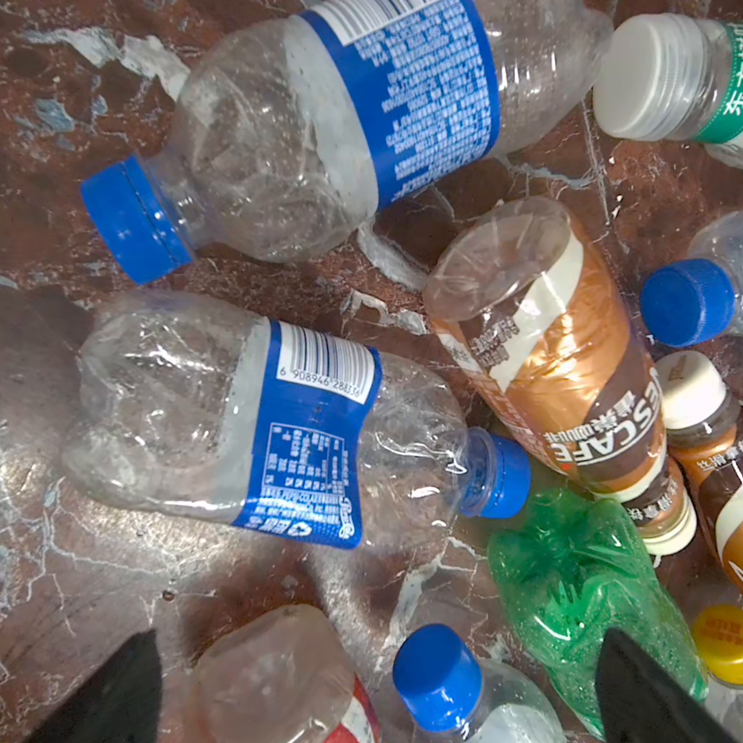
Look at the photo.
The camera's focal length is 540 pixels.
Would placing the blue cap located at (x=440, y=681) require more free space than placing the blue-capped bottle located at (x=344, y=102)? no
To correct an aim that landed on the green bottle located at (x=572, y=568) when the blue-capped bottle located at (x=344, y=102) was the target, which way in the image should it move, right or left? left
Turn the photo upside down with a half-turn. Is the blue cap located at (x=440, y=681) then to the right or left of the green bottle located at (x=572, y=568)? right
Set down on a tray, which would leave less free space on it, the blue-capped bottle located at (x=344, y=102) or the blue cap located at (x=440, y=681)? the blue-capped bottle
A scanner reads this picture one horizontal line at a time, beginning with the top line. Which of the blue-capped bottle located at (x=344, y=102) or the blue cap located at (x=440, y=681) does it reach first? the blue-capped bottle
